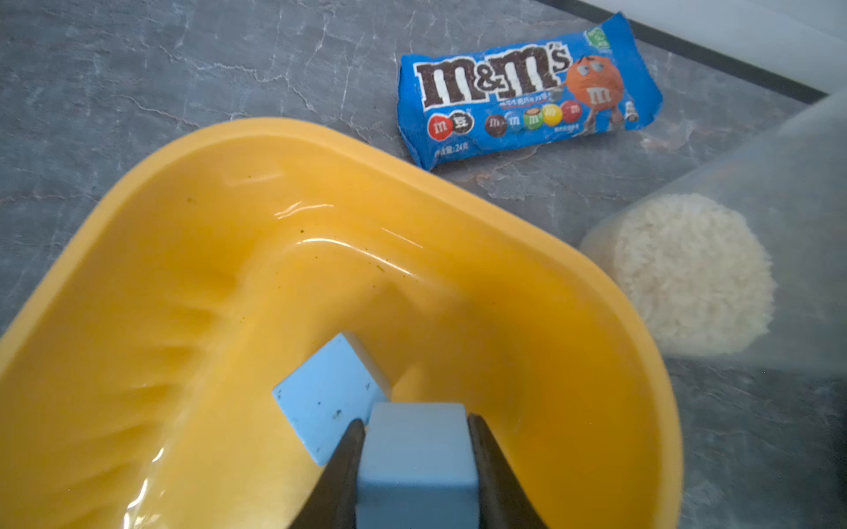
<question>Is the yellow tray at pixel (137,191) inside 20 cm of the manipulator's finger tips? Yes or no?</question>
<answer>yes</answer>
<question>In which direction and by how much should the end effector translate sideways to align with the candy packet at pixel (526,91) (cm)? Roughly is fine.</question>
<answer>right 6 cm</answer>
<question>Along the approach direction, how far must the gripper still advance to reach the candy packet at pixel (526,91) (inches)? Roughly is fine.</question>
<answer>approximately 4 in</answer>
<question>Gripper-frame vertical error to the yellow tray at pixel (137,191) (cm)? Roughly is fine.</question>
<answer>up 7 cm</answer>
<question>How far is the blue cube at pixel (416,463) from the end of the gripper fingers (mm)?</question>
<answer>approximately 19 mm</answer>
